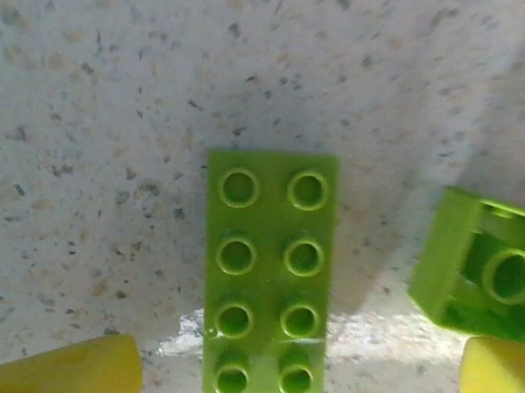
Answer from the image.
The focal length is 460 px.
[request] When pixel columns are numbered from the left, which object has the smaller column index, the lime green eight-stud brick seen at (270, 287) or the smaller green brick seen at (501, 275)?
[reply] the lime green eight-stud brick
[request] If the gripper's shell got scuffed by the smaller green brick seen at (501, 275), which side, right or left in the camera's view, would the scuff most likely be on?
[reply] right
